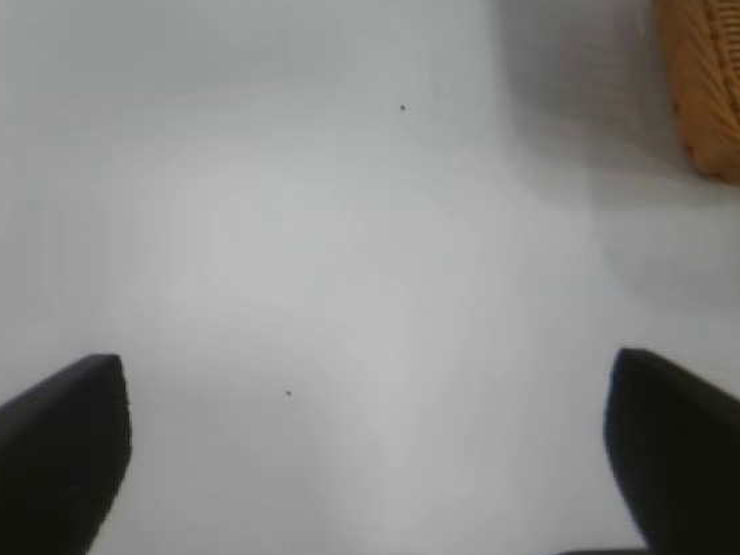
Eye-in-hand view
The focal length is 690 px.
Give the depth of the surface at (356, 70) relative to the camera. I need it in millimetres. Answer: about 386 mm
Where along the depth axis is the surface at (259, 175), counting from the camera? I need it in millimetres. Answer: about 367 mm
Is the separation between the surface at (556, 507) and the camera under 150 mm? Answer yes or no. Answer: no
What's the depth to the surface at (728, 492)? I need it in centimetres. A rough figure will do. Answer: about 9 cm
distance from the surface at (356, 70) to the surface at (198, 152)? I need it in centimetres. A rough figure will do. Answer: about 10 cm
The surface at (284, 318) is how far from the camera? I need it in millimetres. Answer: about 344 mm
